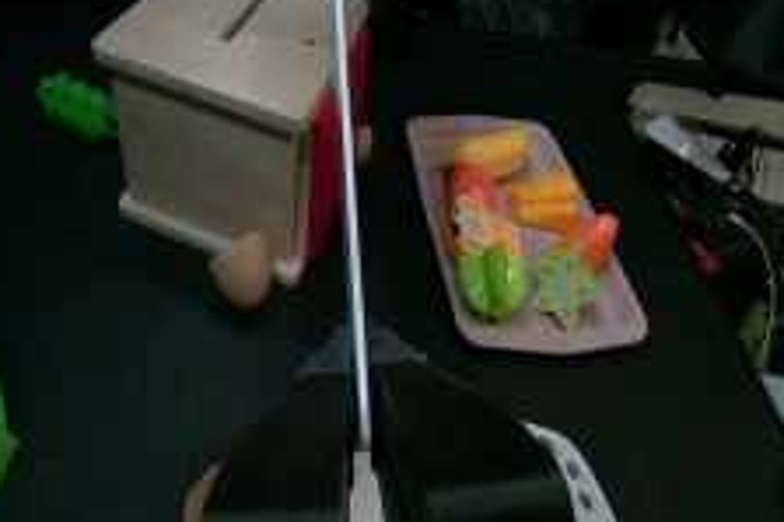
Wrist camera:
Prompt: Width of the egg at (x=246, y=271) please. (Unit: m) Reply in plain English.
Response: The real-world width of the egg at (x=246, y=271) is close to 0.039 meters.

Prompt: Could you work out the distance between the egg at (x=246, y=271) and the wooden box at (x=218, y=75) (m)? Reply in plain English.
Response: distance from the egg at (x=246, y=271) to the wooden box at (x=218, y=75) is roughly 0.095 meters

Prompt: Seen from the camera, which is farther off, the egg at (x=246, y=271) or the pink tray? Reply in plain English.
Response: For the egg at (x=246, y=271) versus the pink tray, the deeper object is the pink tray.

